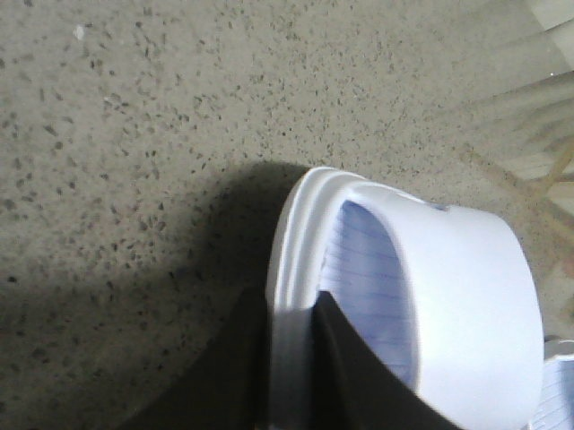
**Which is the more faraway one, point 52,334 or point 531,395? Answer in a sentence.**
Depth comparison of point 52,334 and point 531,395: the farther is point 531,395.

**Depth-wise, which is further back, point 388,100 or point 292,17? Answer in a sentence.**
Out of point 388,100 and point 292,17, the one further from the camera is point 388,100.

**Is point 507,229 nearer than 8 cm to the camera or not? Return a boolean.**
false

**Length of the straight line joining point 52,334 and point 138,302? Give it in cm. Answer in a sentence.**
From point 52,334 to point 138,302 it is 2.4 cm.

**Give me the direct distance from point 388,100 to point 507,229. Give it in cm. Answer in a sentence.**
From point 388,100 to point 507,229 it is 10.6 cm.

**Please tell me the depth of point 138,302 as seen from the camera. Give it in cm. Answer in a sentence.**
The camera is separated from point 138,302 by 12.9 cm.

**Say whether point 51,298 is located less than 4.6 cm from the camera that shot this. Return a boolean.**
false

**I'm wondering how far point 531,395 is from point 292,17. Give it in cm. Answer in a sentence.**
Taking depth into account, point 292,17 and point 531,395 are 18.4 cm apart.

